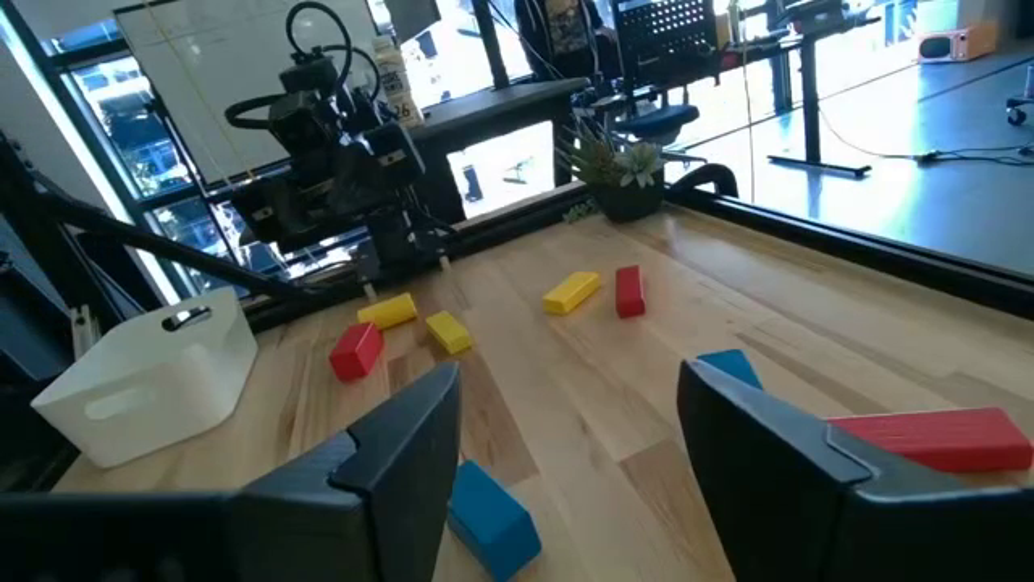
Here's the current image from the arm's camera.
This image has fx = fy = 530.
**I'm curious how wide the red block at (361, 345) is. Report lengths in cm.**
4.1

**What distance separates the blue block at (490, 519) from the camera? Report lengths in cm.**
26.8

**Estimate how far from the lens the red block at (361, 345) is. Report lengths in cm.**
50.9

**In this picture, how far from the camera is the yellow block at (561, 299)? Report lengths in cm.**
51.1

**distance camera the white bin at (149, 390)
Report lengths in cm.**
45.6

